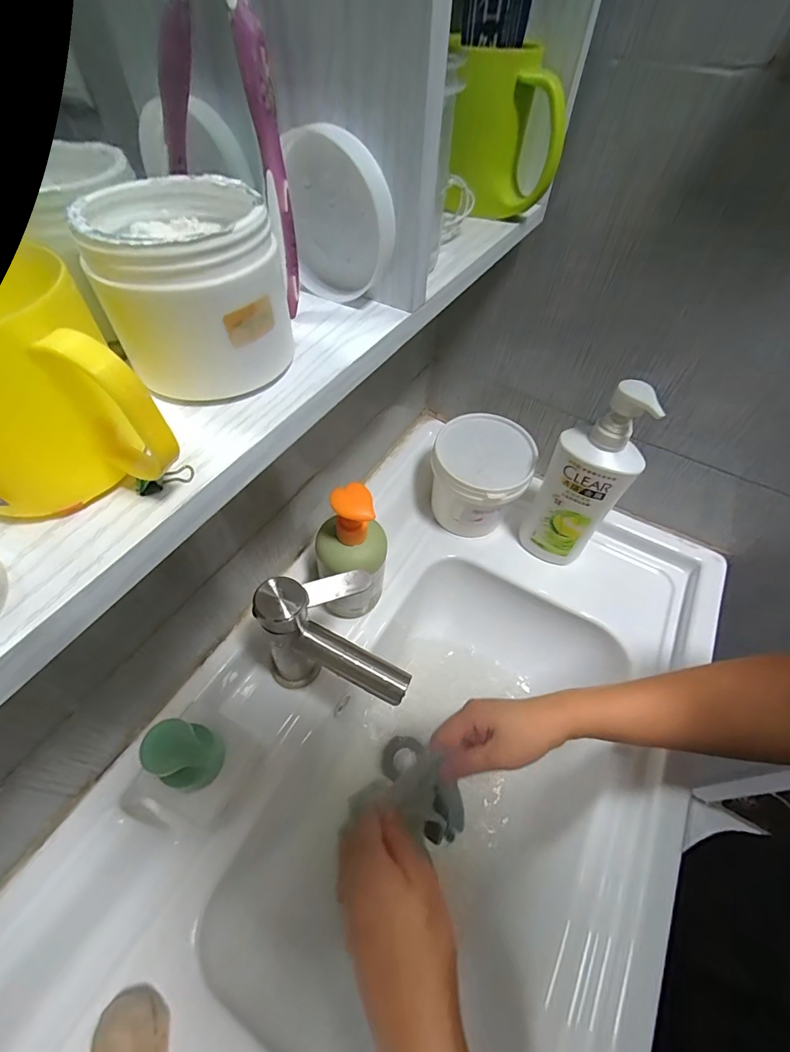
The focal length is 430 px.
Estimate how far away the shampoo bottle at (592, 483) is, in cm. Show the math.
Edge pixels: (652, 386), (526, 551)
Actual span ≈ 23.6 cm
Apparent span = sqrt((652 - 526)^2 + (551 - 386)^2) = 208 px
Depth = focal length * actual span / apparent span = 430 * 23.6 / 208 = 48.8 cm
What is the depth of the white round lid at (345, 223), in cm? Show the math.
Edge pixels: (324, 122), (349, 302)
Actual span ≈ 10.2 cm
Apparent span = sqrt((349 - 324)^2 + (302 - 122)^2) = 182 px
Depth = focal length * actual span / apparent span = 430 * 10.2 / 182 = 24.1 cm
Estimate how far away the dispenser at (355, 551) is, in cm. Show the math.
Edge pixels: (350, 482), (350, 619)
Actual span ≈ 13.8 cm
Apparent span = 619 - 482 = 137 px
Depth = focal length * actual span / apparent span = 430 * 13.8 / 137 = 43.3 cm
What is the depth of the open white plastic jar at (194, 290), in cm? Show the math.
Edge pixels: (179, 176), (179, 403)
Actual span ≈ 10.4 cm
Apparent span = 403 - 176 = 227 px
Depth = focal length * actual span / apparent span = 430 * 10.4 / 227 = 19.7 cm
